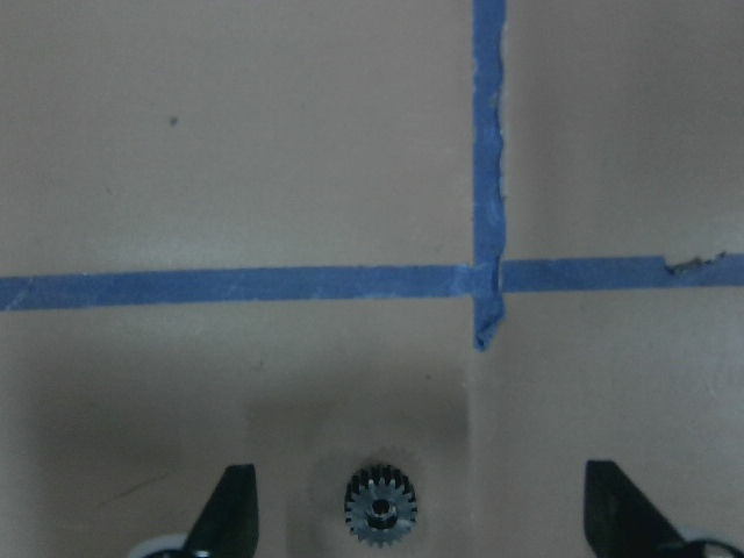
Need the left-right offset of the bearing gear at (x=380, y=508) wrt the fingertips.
1.1 centimetres to the left
